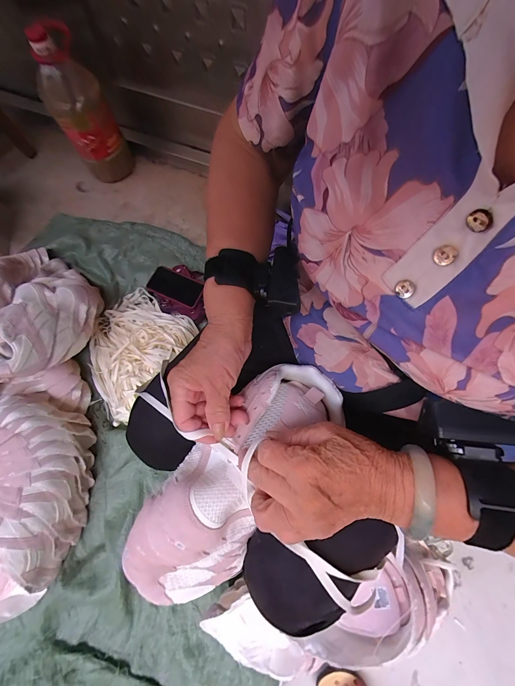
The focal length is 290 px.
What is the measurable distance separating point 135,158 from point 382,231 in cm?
113.6

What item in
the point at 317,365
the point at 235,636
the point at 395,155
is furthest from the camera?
the point at 235,636

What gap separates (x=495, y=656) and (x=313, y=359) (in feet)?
2.68

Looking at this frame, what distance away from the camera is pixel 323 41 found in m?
0.18

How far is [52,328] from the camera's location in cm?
59.2

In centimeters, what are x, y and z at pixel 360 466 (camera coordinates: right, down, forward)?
(7.7, 9.2, 21.3)

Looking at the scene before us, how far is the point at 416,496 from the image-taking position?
0.665ft

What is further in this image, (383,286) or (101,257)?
(101,257)

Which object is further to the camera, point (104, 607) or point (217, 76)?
point (217, 76)

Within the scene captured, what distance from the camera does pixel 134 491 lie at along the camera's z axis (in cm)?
69.1

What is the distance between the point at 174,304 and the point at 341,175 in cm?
67.5

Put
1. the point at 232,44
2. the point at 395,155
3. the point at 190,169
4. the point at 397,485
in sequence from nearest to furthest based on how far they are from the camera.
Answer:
1. the point at 395,155
2. the point at 397,485
3. the point at 232,44
4. the point at 190,169

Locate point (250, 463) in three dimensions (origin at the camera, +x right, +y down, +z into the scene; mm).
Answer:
(-6, 102, 244)

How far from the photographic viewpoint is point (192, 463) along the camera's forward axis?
30.4cm

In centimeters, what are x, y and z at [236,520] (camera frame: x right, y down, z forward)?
(-2.1, 17.4, 28.1)

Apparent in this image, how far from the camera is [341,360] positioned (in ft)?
1.01

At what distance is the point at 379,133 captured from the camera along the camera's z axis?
17.6cm

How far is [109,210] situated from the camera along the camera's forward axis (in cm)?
94.8

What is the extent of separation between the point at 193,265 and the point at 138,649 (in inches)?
36.07

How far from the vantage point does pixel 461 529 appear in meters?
0.20

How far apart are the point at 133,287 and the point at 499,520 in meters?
0.90

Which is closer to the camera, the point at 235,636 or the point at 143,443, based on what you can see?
the point at 143,443

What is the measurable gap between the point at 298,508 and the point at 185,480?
0.399 ft
